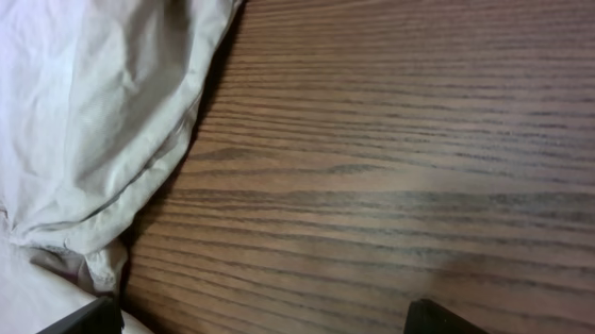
the cloth seen at 26,152 left-right offset relative to the gripper: 19.2 centimetres left
gripper approach distance the cloth seen at 26,152: 19.0 centimetres
